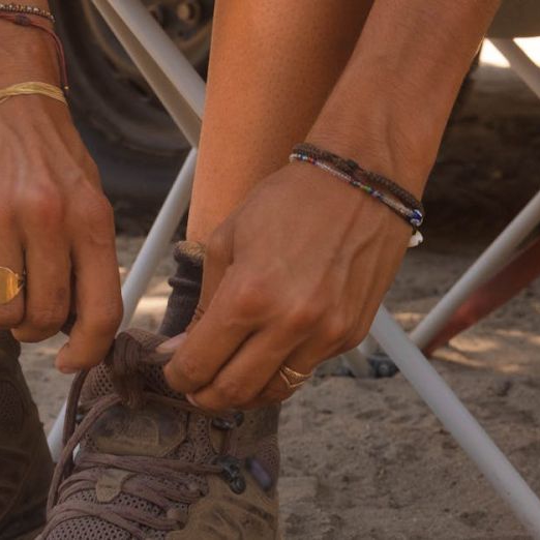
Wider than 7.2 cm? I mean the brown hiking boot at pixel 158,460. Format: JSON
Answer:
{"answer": true}
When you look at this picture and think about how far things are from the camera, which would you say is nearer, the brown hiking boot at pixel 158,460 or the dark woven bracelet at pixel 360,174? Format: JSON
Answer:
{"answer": "dark woven bracelet"}
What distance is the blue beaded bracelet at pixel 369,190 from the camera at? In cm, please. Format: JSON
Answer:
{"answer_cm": 77}
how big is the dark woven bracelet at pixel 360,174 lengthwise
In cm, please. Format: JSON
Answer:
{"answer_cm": 6}
